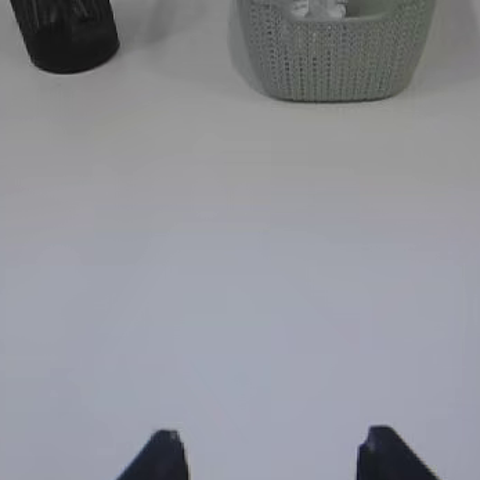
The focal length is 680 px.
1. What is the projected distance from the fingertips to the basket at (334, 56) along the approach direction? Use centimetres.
Roughly 43 cm
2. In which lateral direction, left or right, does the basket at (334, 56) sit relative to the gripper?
Right
